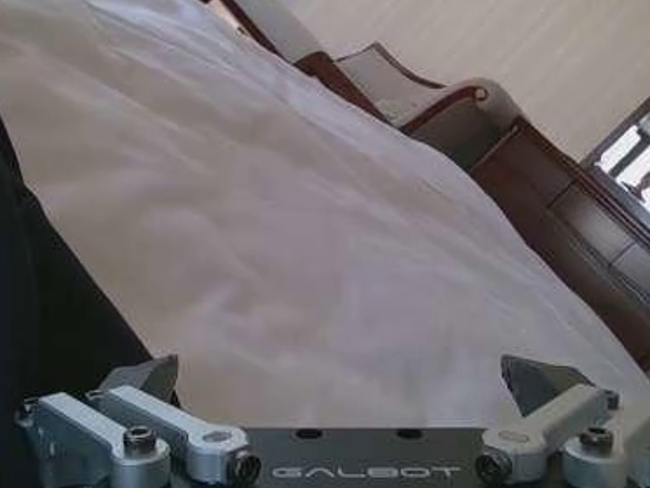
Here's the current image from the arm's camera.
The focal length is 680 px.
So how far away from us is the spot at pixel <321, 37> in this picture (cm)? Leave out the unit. 431
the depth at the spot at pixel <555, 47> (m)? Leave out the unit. 3.55
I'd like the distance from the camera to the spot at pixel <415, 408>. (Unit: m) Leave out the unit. 0.41
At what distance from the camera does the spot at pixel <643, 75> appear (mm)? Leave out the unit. 3306
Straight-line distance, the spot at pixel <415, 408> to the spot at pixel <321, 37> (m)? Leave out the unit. 4.15
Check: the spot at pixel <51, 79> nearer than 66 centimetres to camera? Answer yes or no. Yes.
